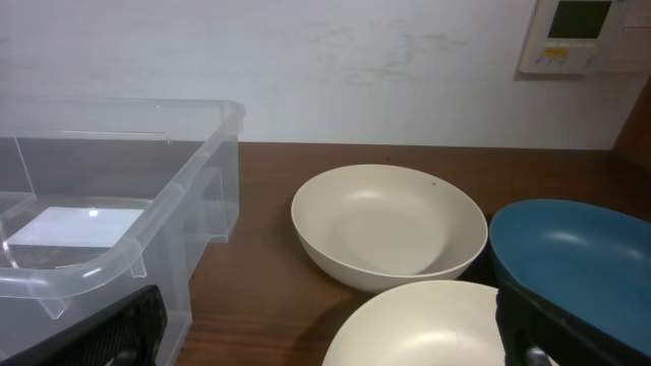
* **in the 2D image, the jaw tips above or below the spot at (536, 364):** above
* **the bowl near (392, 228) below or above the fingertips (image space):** above
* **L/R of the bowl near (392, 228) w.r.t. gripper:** right
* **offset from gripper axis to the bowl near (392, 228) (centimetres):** right by 8.2, down by 14.6
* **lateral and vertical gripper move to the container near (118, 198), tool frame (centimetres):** left by 27.4, down by 13.1
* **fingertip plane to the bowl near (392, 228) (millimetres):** 269
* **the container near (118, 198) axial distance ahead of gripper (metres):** 0.314
